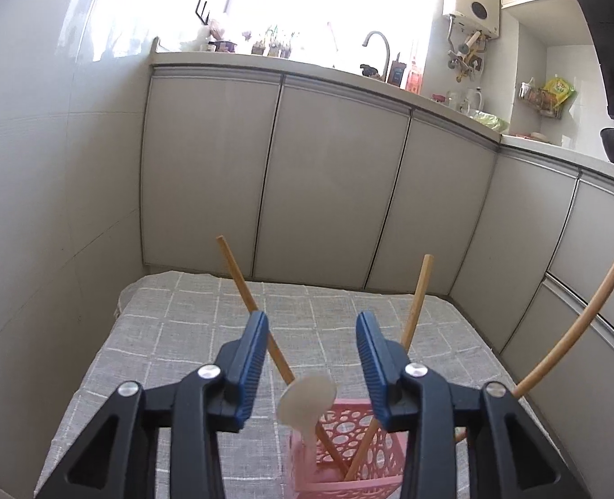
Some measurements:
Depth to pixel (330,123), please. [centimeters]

70.1cm

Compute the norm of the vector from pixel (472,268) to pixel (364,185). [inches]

21.0in

